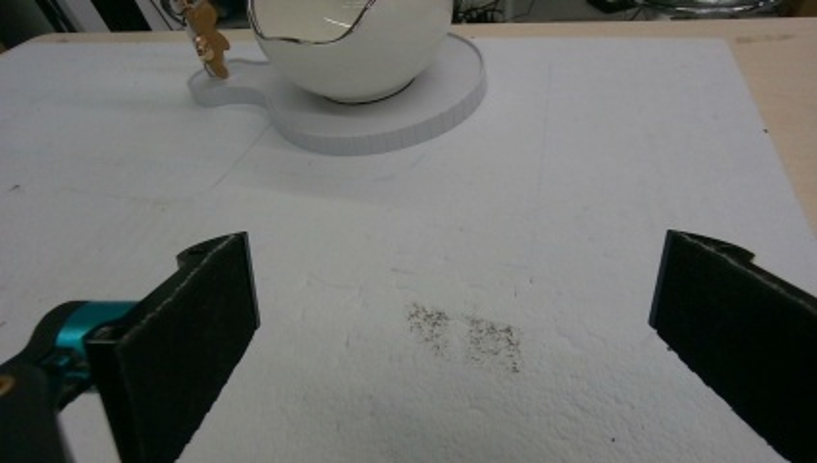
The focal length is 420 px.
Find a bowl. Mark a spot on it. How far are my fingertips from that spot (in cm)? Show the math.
Where the fingertips would meet: pixel (441, 255), depth ~ 11.2 cm
Bowl: pixel (349, 47), depth ~ 23.9 cm
Ahead = object depth - fingertip depth = 23.9 - 11.2 = 12.7 cm
Right of the fingertips ~ -4.2 cm
Down from the fingertips ~ -11.1 cm
Distance = sqrt(ahead**2 + right**2 + down**2) = sqrt(12.7**2 + (-4.2)**2 + (-11.1)**2) = 17.4 cm
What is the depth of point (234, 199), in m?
0.263
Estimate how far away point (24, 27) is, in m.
1.117
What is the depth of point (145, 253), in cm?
24.0
